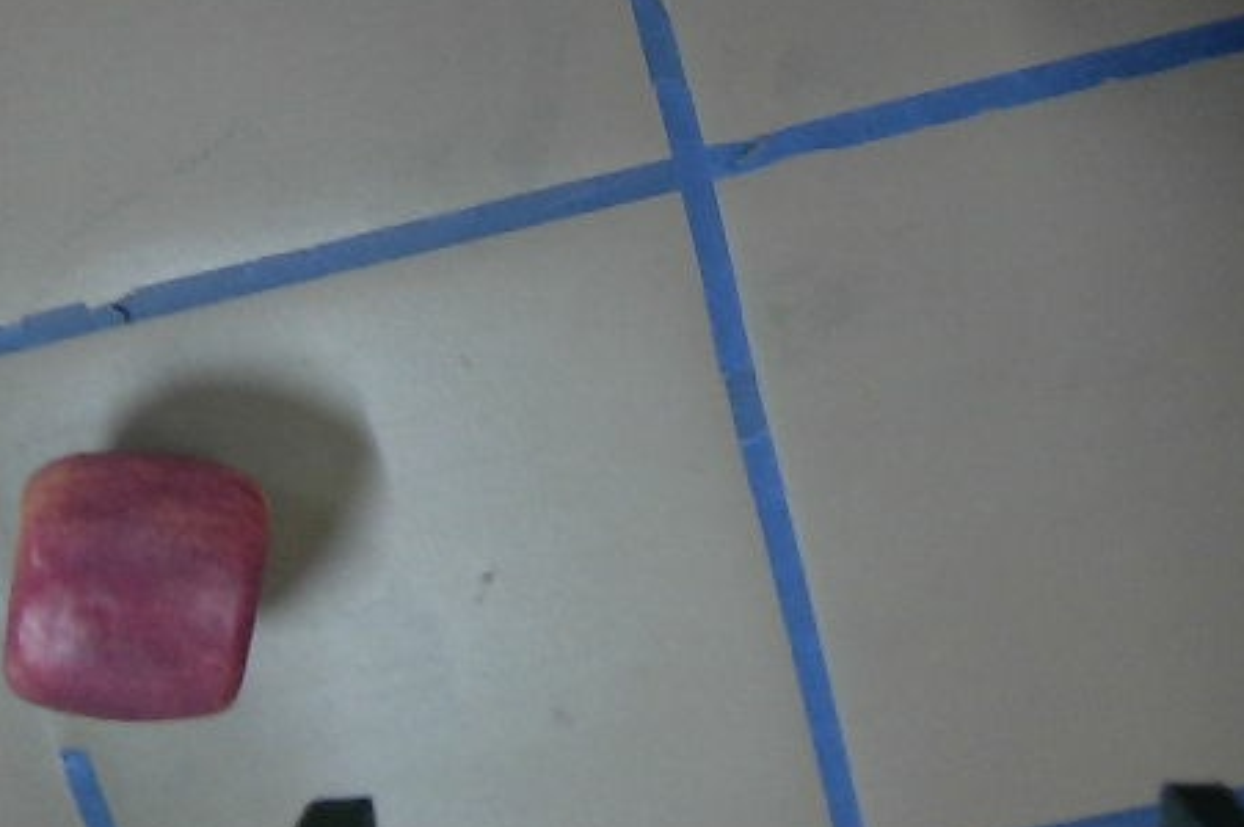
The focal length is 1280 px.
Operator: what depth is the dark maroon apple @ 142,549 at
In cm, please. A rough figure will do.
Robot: 37
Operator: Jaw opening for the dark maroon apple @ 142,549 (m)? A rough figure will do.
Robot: 0.07
